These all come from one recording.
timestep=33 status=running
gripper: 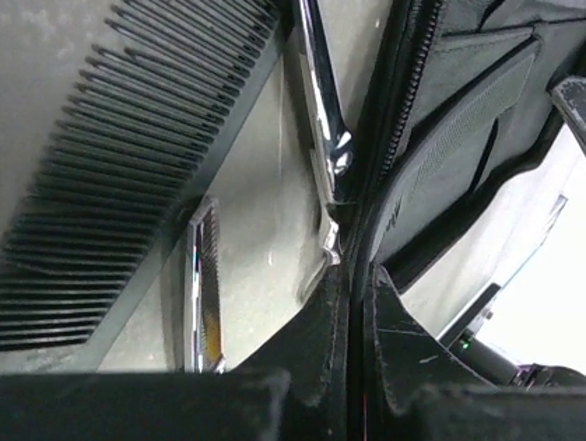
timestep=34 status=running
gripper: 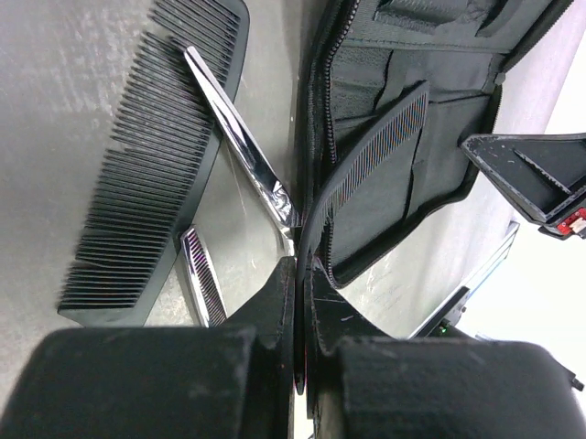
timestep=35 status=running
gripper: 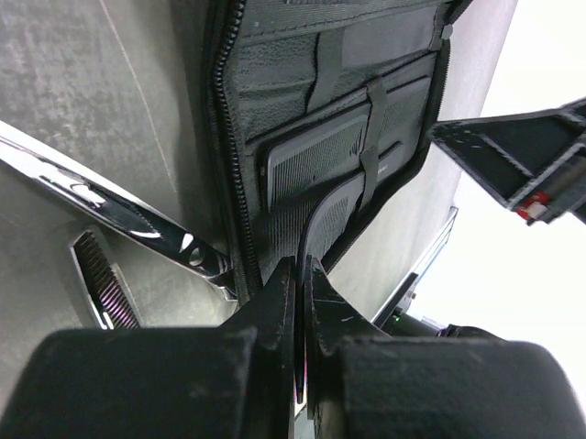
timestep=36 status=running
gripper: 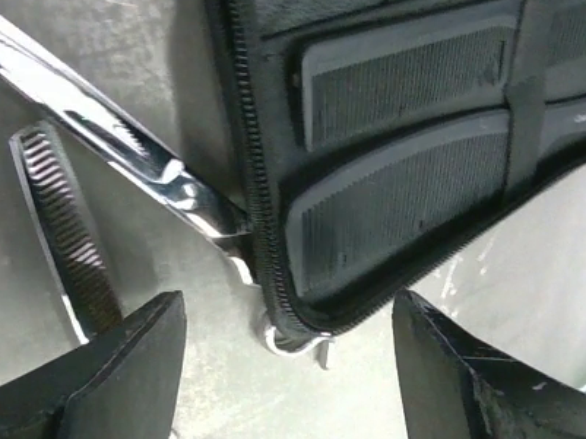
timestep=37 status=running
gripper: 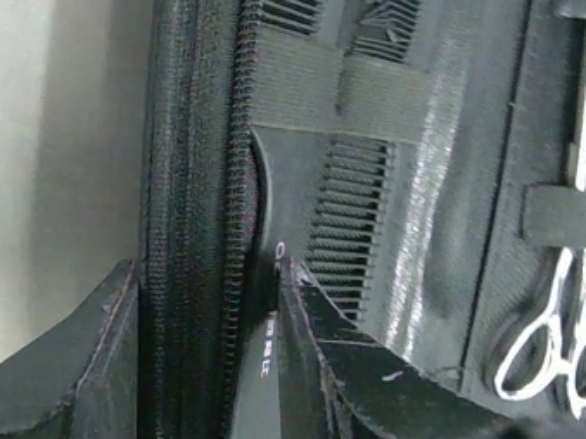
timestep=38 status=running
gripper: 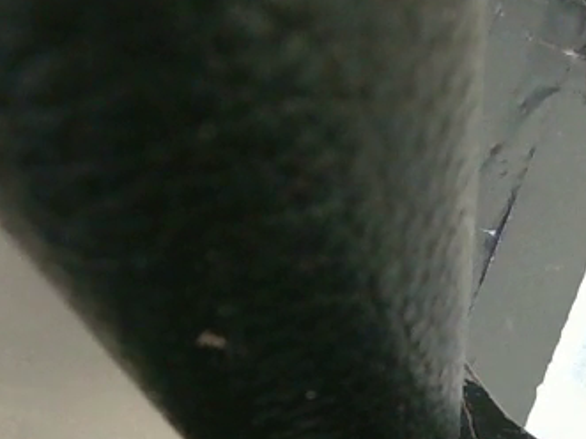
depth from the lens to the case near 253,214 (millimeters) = 52
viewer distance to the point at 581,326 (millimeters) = 320
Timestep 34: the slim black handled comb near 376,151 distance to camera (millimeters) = 187
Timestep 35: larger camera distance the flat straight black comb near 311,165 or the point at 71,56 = flat straight black comb near 311,165
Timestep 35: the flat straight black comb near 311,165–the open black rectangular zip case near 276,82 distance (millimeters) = 43
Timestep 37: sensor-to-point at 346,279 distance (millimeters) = 176
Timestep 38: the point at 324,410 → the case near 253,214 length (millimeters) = 26
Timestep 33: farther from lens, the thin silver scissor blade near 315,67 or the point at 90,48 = thin silver scissor blade near 315,67
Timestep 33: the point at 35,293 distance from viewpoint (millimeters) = 99
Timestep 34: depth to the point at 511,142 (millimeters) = 260
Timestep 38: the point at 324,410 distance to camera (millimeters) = 68
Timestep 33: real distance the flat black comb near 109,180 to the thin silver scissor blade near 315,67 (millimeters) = 45
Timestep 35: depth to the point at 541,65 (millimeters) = 490
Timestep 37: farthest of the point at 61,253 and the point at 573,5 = point at 573,5
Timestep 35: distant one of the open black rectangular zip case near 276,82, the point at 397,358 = open black rectangular zip case near 276,82
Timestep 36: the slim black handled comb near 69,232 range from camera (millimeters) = 129
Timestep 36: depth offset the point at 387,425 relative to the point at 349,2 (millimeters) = 119
